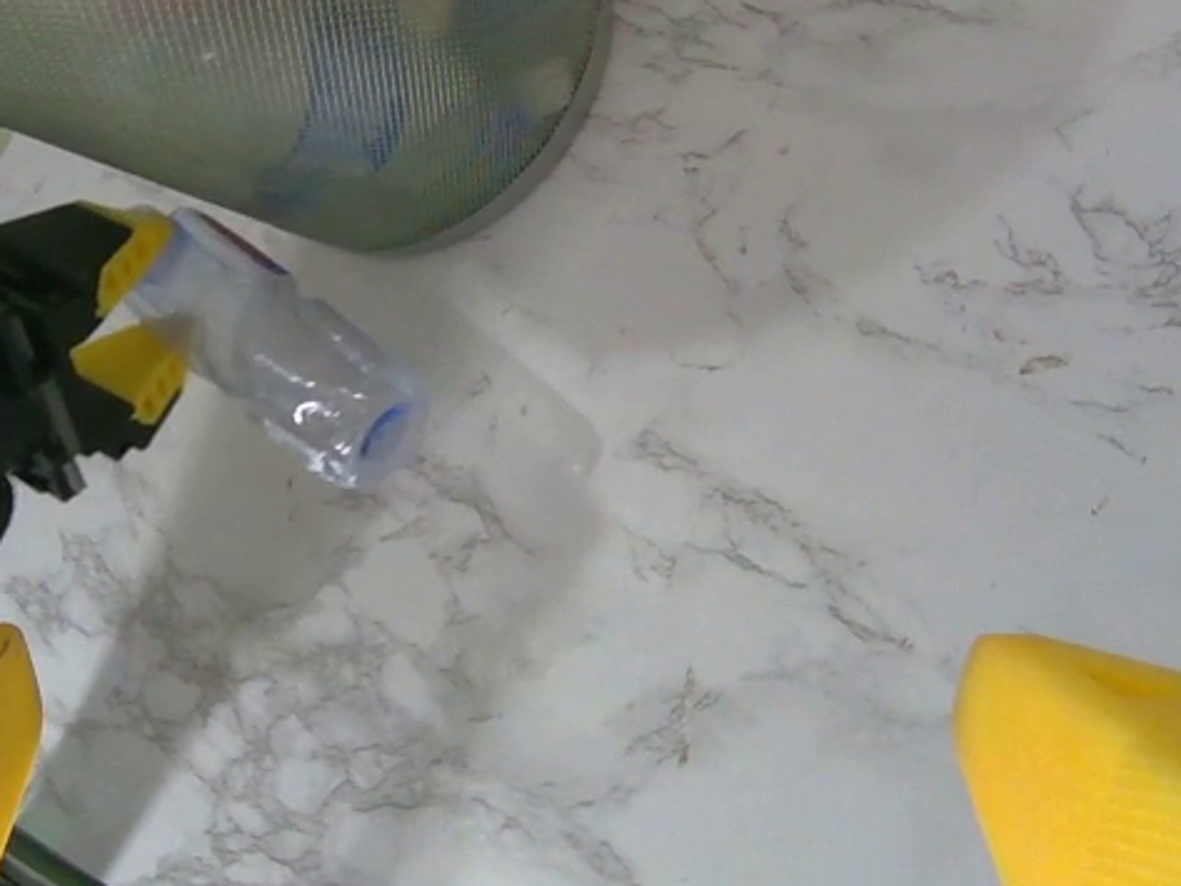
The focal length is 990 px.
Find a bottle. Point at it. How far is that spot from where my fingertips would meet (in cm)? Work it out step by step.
Where the fingertips would meet: pixel (497, 681), depth ≈ 9.3 cm
Bottle: pixel (345, 405), depth ≈ 41.9 cm
Ahead = object depth - fingertip depth = 41.9 - 9.3 = 32.6 cm
Right of the fingertips ≈ -6.2 cm
Down from the fingertips ≈ 0.8 cm
Total distance = √(ahead² + right² + down²) = √(32.6² + (-6.2)² + 0.8²) = 33.2 cm
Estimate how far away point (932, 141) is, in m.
0.372
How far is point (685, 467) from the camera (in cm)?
38.8
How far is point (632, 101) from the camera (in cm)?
44.5
